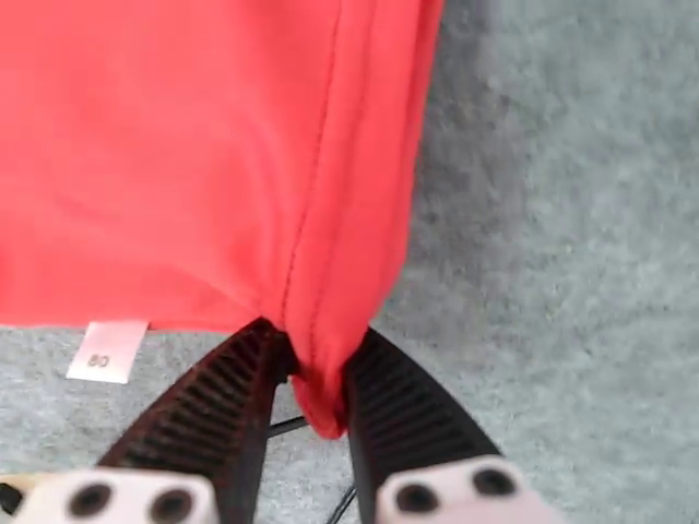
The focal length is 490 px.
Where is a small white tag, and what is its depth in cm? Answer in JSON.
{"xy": [105, 355], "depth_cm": 16.5}
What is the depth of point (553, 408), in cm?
19.0
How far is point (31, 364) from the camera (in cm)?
19.0
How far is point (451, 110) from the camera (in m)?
0.145
